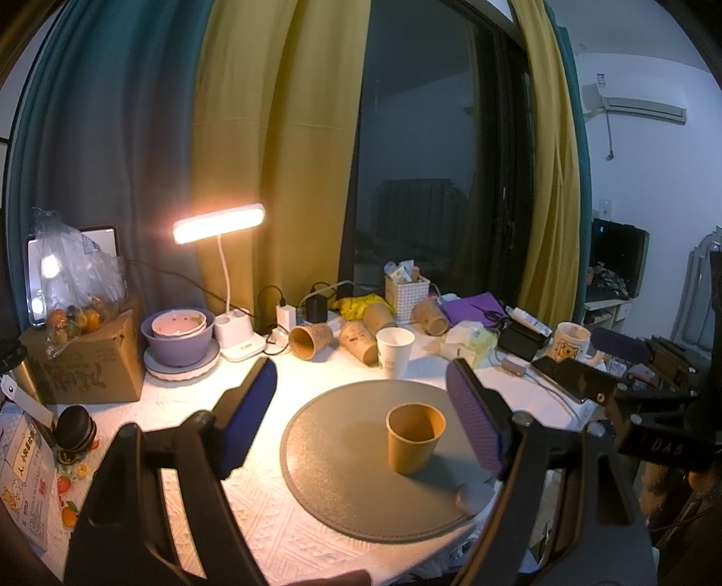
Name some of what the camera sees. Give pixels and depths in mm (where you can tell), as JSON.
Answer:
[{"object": "round grey mat", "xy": [342, 478], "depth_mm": 284}, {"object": "brown paper cup", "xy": [414, 437]}]

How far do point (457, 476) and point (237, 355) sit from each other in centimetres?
46.6

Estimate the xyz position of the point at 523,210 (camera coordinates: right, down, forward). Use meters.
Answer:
(0.745, -0.373, 1.059)

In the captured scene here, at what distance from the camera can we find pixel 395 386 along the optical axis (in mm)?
479

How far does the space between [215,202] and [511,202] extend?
1.184 meters

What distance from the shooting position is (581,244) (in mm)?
939

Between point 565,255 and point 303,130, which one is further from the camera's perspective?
point 565,255

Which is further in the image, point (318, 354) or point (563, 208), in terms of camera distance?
point (563, 208)

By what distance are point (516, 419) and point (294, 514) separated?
28.6cm

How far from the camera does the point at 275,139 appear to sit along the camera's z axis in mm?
506

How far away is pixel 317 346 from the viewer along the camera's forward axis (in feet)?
1.797

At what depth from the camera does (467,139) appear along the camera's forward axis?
3.514 feet

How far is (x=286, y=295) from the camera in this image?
0.642 meters

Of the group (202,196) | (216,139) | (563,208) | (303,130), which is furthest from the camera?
(563,208)

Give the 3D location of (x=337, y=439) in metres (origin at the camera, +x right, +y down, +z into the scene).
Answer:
(-0.031, 0.209, 0.352)

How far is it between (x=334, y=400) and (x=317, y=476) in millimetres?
160

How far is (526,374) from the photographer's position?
1.553 ft

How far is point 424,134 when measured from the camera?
89.3 centimetres
